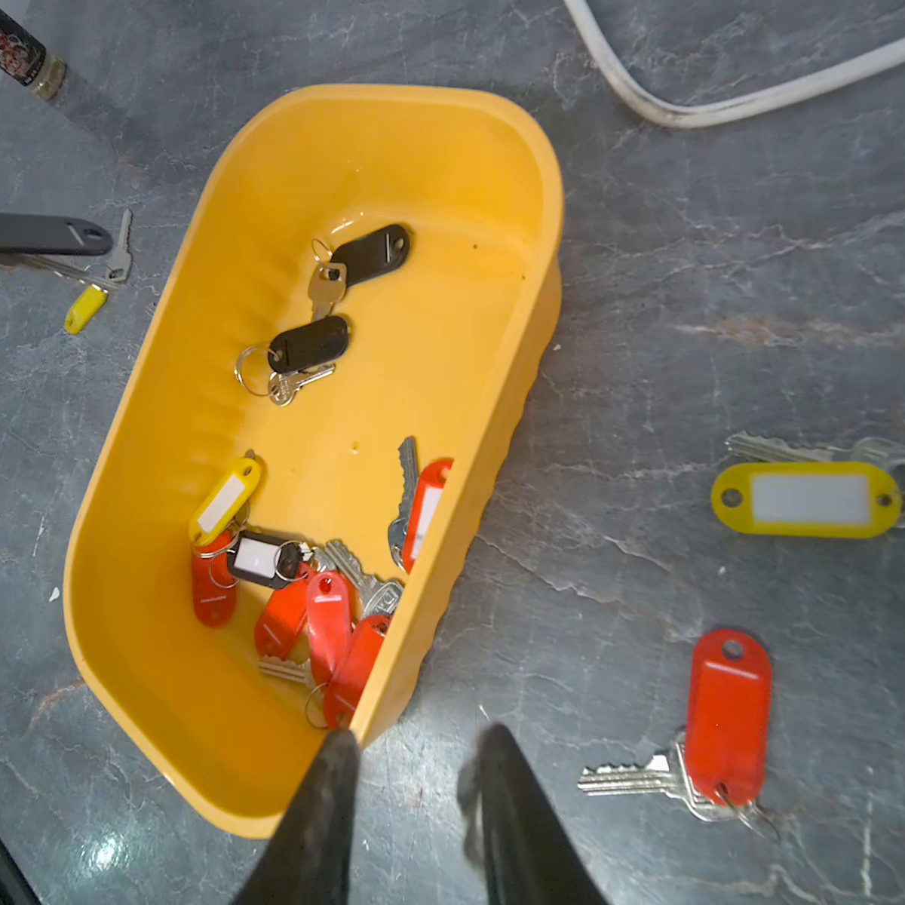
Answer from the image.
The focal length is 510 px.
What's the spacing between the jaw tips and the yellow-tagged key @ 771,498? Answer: Approx. 5.5 in.
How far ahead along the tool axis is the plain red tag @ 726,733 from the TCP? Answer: Approx. 1.7 in.
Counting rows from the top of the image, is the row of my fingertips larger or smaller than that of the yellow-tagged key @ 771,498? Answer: Larger.
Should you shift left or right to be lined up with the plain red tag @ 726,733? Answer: Right.
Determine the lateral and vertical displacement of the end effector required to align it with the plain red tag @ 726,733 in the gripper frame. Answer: 3.8 in right, then 2.3 in down.
